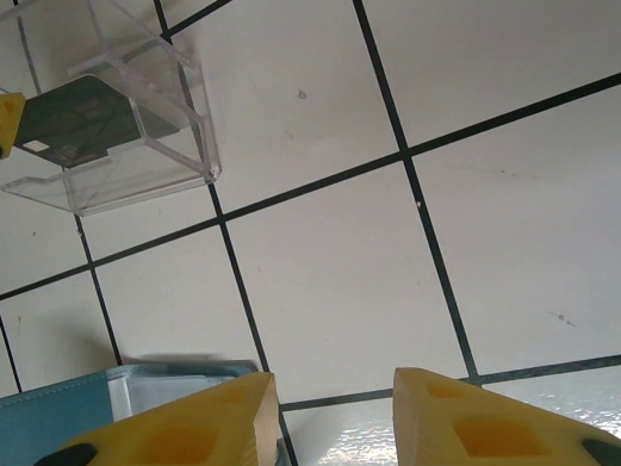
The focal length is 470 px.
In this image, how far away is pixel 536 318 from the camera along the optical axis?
0.18 meters

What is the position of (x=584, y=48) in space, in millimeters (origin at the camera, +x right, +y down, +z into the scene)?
(100, -68, 166)

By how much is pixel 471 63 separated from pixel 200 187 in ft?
0.47

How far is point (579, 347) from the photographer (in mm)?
179

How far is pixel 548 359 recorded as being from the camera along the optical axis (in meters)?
0.18

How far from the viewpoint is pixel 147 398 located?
0.26 metres

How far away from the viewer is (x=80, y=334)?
0.972 ft

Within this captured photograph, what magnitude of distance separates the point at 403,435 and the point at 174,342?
206 mm

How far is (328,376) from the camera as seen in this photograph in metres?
0.23

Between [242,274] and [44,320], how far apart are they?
0.16 meters

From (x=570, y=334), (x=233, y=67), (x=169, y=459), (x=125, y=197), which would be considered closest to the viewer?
(x=169, y=459)

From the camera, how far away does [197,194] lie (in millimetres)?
246

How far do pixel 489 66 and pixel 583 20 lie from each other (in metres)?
0.04

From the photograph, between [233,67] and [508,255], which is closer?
[508,255]

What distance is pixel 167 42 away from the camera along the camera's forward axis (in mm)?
241

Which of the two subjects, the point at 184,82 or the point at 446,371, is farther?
the point at 184,82

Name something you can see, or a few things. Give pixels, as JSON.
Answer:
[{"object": "tray", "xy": [169, 86]}]

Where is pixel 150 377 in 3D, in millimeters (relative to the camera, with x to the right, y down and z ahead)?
(-87, 79, 261)
